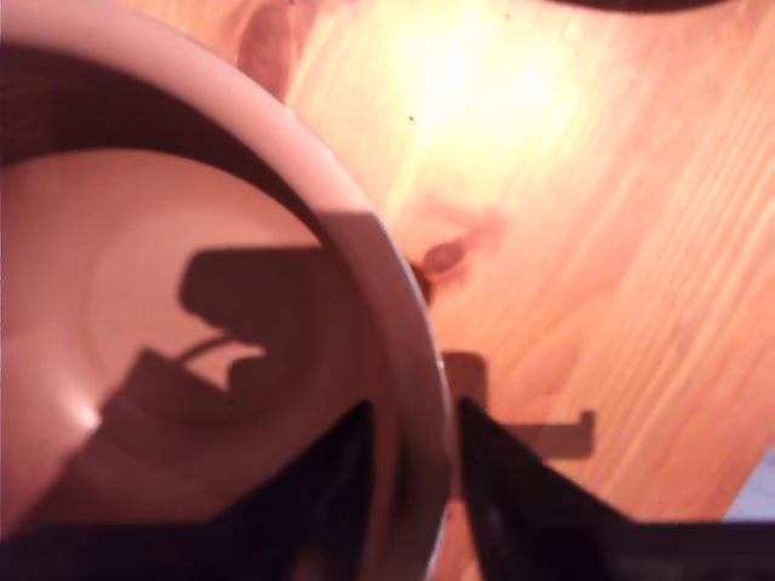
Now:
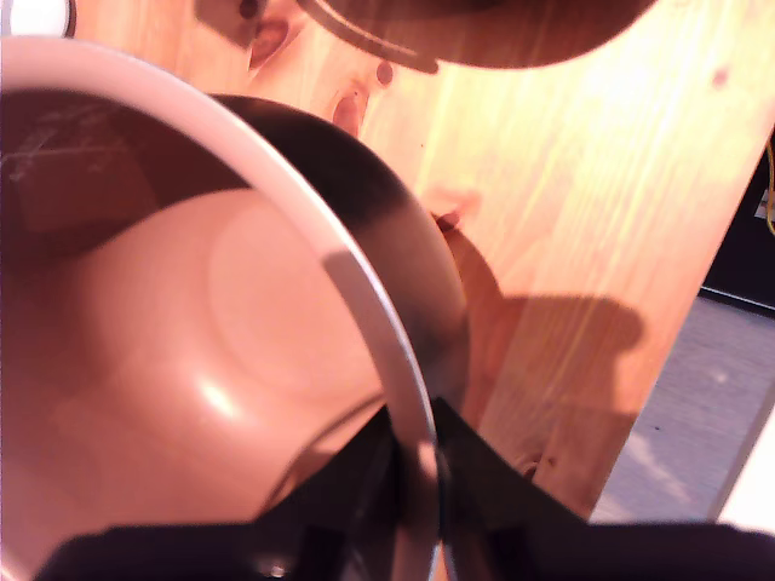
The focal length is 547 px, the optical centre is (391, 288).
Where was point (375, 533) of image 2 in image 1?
on the gripper
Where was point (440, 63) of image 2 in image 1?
out of view
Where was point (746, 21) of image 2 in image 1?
out of view
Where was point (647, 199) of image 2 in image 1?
[762, 249]
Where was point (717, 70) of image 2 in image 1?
out of view
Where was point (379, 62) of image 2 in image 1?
out of view
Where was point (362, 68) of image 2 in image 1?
out of view
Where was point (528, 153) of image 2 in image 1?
[596, 154]
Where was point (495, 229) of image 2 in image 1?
[525, 276]
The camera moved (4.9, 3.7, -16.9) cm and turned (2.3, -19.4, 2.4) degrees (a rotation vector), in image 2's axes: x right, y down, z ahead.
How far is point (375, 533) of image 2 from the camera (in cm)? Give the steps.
Same point in image 1: it moves with the camera, so can't triangulate
Depth ~ 9.4 cm
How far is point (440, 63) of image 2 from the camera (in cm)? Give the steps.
Same point in image 1: out of view, so can't triangulate
Depth ~ 33.9 cm
